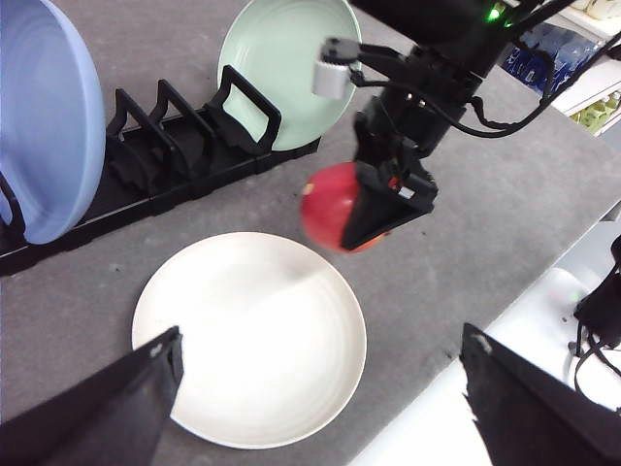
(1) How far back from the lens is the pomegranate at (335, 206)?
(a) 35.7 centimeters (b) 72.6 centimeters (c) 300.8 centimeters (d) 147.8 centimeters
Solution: (a) 35.7 centimeters
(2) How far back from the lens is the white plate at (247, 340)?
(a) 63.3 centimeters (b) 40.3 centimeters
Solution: (b) 40.3 centimeters
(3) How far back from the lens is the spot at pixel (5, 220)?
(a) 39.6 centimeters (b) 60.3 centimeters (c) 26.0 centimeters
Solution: (a) 39.6 centimeters
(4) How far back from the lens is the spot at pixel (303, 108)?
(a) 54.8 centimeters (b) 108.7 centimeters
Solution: (a) 54.8 centimeters
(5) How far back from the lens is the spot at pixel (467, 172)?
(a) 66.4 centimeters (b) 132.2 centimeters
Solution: (a) 66.4 centimeters
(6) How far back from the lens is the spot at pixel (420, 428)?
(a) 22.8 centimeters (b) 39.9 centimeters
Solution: (b) 39.9 centimeters
